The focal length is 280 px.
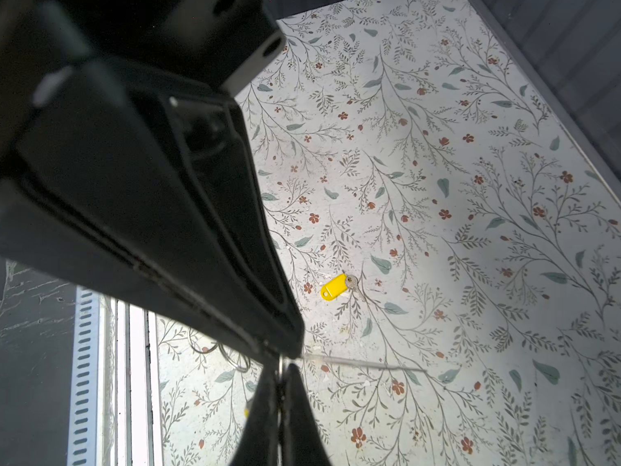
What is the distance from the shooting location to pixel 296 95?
1.733ft

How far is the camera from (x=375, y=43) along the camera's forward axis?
567mm

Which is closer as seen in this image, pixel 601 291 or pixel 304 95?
pixel 601 291

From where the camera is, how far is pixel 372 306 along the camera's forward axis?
16.02 inches

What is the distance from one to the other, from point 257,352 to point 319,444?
0.026 m

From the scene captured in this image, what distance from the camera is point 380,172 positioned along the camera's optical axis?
0.474m

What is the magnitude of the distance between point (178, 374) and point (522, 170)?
0.597 m

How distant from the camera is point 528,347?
1.287 feet

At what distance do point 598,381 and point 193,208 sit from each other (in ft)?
1.719

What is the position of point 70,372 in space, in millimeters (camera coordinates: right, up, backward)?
(-352, -191, -374)

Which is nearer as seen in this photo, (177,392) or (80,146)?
(80,146)

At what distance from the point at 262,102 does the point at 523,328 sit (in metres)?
0.531

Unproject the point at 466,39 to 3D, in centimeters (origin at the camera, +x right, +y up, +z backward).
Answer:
(30.2, 35.6, -56.3)

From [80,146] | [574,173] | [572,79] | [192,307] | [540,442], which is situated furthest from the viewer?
[572,79]

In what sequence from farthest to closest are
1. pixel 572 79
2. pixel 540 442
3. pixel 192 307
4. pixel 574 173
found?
pixel 572 79
pixel 574 173
pixel 540 442
pixel 192 307

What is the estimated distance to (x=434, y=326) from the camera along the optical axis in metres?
0.399

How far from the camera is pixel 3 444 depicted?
13.60 inches

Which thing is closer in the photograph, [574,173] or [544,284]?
[544,284]

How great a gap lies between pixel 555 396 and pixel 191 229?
48.9cm

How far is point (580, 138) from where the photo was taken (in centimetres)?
49.0

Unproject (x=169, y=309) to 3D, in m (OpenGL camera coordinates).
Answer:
(-0.034, -0.017, -0.064)

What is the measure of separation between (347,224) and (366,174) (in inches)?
3.58

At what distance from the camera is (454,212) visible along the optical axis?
45.2 cm
